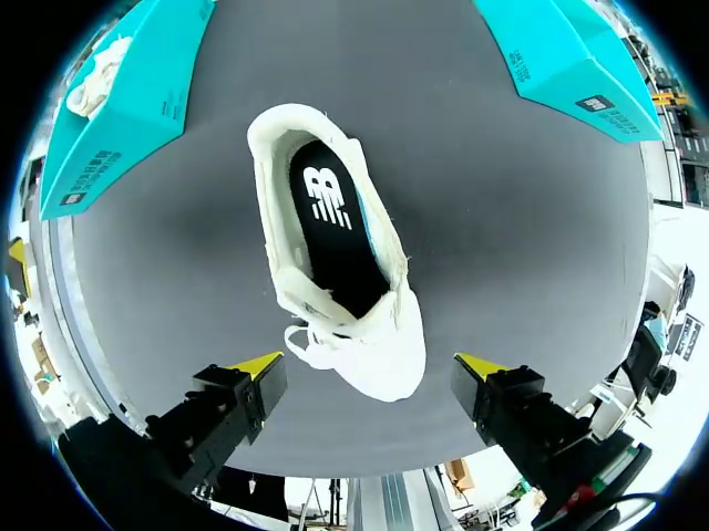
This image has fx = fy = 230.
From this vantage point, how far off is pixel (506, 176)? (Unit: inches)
8.7 inches.
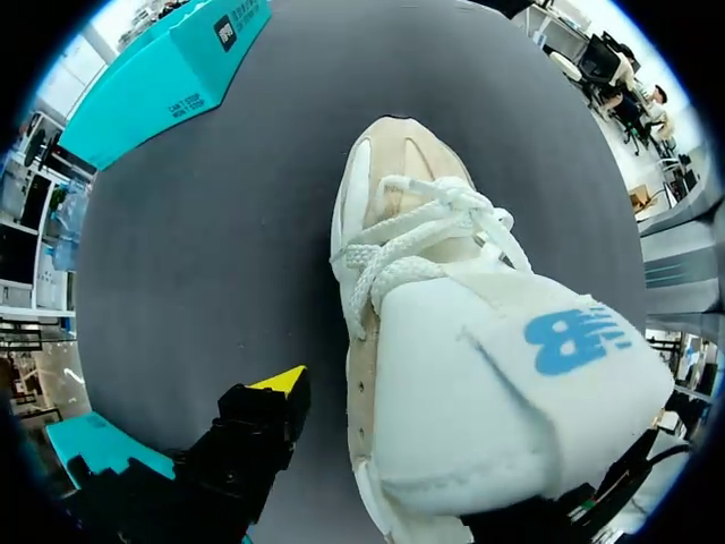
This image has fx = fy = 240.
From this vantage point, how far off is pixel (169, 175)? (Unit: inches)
7.5 inches.
